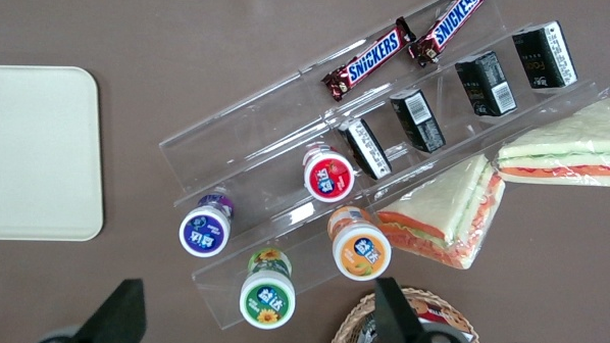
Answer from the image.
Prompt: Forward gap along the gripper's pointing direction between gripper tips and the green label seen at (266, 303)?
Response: Close to 0.216 m.

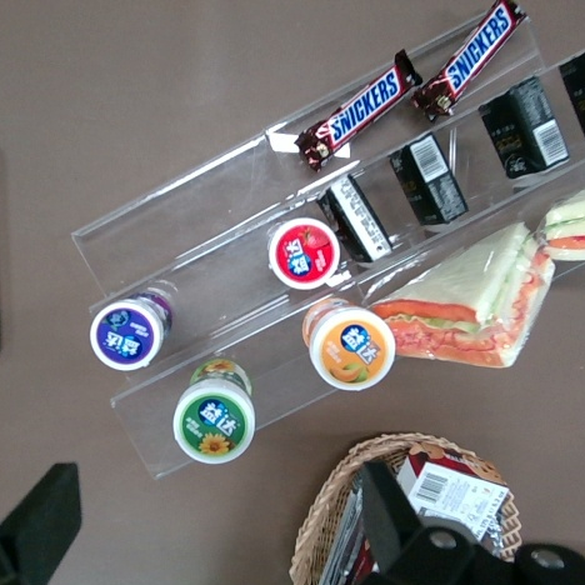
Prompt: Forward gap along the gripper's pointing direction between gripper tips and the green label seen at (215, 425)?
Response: Close to 0.162 m.

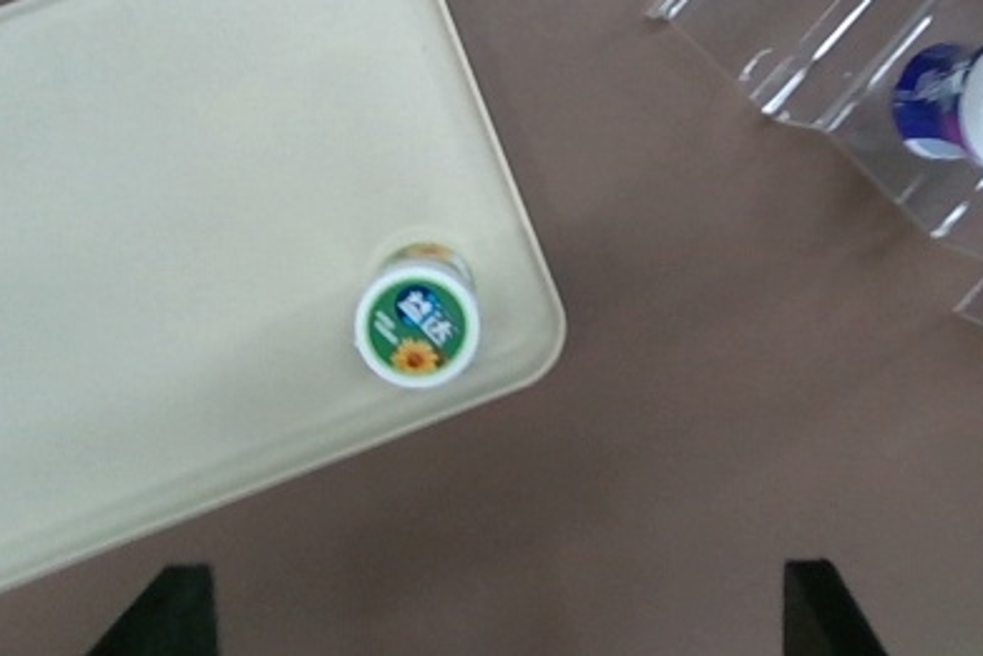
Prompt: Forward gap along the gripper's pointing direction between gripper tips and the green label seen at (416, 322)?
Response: Close to 0.265 m.

